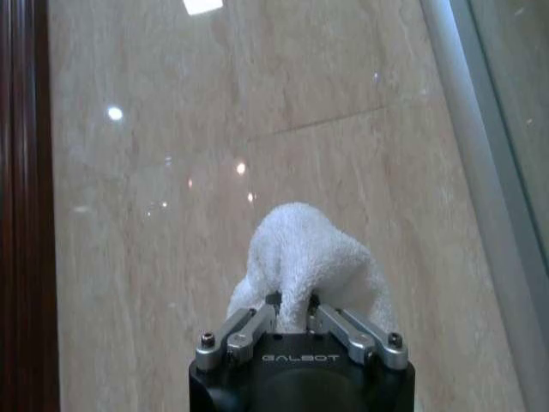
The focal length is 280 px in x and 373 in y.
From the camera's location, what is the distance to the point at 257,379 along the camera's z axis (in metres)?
0.118

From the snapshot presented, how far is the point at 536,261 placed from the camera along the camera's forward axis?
0.929 ft

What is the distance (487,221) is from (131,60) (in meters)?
0.469

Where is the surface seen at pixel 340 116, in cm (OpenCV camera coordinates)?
(7.8, -9.0, 35.0)

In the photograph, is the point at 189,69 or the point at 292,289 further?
the point at 189,69

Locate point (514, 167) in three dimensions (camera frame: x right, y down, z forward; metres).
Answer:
(0.255, -0.035, 0.296)

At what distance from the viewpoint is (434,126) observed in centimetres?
34.4

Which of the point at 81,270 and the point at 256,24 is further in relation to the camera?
the point at 256,24

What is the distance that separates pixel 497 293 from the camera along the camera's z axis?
0.312 meters

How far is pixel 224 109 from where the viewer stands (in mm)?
355

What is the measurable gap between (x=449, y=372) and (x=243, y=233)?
10.25 inches

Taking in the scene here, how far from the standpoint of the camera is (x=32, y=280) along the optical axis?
1.017 ft

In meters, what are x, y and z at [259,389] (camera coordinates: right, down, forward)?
(-0.008, 0.055, 0.114)

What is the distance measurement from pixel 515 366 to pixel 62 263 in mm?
529

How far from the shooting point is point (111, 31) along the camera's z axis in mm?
375

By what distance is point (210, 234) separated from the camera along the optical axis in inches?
13.09

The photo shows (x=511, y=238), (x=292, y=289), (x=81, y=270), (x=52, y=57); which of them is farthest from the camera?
(x=52, y=57)

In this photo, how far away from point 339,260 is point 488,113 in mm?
257

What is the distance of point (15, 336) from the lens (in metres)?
0.304

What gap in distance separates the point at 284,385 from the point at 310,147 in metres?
0.259

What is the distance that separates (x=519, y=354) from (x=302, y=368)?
31.2cm

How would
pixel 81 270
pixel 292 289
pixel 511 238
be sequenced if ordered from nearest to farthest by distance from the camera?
pixel 292 289 < pixel 511 238 < pixel 81 270
